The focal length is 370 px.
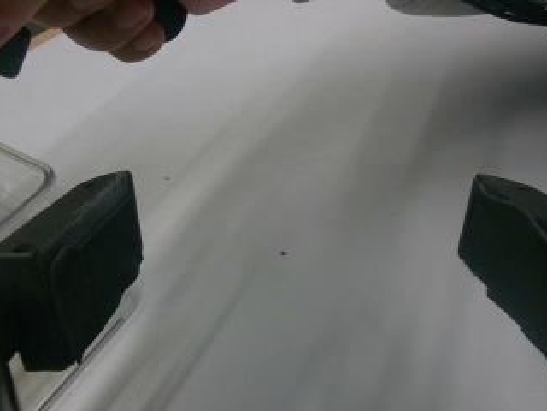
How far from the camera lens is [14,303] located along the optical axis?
0.065 metres

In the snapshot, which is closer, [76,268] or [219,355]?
[76,268]

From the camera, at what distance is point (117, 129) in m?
0.276

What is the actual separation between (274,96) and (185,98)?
0.237ft

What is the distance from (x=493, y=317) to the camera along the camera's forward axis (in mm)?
145

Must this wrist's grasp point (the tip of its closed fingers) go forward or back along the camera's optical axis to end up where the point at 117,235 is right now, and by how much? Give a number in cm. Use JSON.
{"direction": "back", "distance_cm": 1.9}

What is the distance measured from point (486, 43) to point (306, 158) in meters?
0.188

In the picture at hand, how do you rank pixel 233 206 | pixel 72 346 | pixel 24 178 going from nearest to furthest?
pixel 72 346
pixel 233 206
pixel 24 178

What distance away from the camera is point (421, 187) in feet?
0.643

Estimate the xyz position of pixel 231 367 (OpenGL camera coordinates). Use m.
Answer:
(-0.016, -0.064, -0.146)

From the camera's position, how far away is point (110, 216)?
86 mm

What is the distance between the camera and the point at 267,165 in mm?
226

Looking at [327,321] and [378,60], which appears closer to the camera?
[327,321]

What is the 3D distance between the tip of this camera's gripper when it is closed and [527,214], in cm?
5.7

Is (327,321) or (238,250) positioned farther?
(238,250)

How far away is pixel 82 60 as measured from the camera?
371mm

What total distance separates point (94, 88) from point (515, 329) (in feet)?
1.134

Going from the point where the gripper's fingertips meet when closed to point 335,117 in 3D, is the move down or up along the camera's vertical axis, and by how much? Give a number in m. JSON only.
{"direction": "up", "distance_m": 0.054}

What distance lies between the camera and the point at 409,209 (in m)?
0.187

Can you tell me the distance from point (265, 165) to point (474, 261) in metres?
0.153

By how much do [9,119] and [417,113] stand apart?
32.3cm

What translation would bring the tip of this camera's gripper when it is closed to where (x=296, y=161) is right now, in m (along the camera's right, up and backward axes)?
(0.009, 0.022, -0.116)

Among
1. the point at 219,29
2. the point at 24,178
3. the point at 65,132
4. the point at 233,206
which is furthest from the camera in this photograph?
the point at 219,29

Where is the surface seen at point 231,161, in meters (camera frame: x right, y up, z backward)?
(-0.026, 0.027, -0.232)

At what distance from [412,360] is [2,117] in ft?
1.172

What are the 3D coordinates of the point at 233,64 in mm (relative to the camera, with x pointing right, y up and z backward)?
(-35, 122, -321)

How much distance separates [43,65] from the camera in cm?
37.5
